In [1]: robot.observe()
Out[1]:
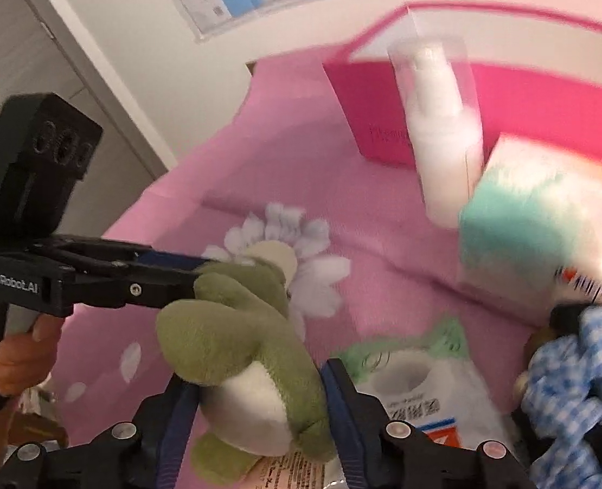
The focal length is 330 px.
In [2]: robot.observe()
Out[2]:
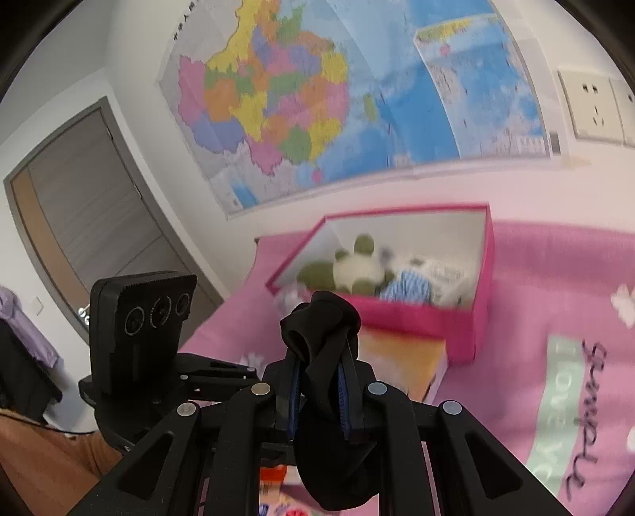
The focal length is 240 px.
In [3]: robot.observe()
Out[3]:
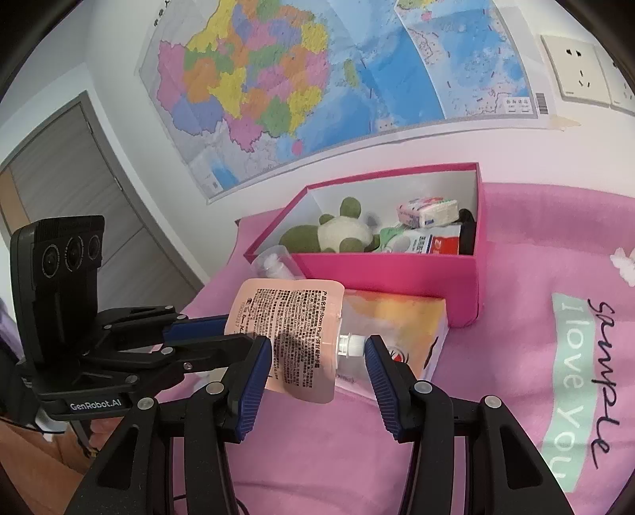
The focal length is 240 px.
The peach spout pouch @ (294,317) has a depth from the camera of 13.5 cm.
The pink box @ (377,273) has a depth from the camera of 20.9 cm.
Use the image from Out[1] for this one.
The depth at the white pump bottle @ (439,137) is 16.2 cm.
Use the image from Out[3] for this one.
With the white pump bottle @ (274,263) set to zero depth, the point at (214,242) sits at 78.1 cm.
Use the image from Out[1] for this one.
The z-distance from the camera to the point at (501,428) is 9.3 cm.
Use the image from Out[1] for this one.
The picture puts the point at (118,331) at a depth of 25.4 cm.
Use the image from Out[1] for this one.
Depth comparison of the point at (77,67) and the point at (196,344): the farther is the point at (77,67).
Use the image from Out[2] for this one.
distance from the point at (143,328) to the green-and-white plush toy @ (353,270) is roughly 25.0 cm
